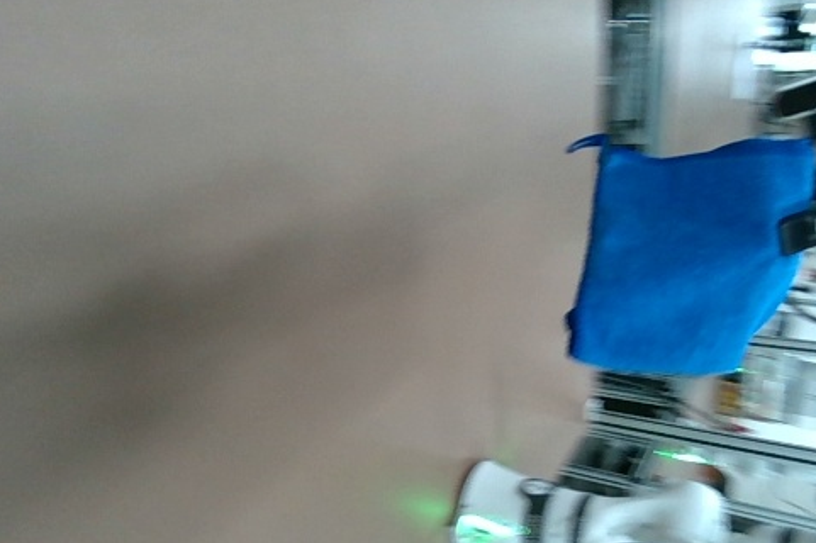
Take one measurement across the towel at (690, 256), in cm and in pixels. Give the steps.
True size ≈ 15.5 cm
Opposite edges: (688, 374), (692, 155)
Apparent size = √((692 - 688)² + (374 - 155)²) = 219 px
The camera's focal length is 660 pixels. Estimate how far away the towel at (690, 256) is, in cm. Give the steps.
Distance = focal length · true size / apparent size = 660 · 15.5 / 219 = 46.7 cm
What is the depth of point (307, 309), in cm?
71.2
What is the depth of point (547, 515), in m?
1.05
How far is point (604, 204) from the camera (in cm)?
47.8
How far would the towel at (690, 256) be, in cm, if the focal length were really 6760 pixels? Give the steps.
Distance = focal length · true size / apparent size = 6760 · 15.5 / 219 = 478.4 cm
